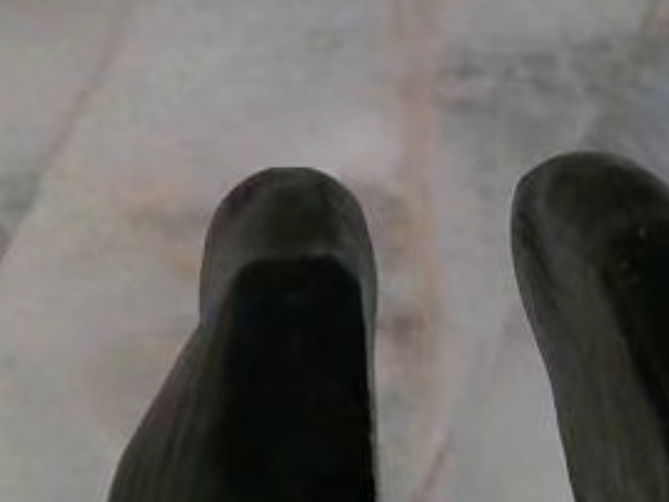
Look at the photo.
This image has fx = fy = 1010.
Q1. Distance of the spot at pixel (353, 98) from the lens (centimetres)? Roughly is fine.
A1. 67 centimetres

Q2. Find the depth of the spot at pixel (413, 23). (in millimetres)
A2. 666 millimetres

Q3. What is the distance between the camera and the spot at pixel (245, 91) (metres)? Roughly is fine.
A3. 0.67 metres

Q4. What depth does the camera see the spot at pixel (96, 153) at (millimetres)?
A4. 672 millimetres

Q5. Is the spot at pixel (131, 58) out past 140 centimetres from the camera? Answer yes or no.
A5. no

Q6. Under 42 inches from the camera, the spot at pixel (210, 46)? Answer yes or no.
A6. yes

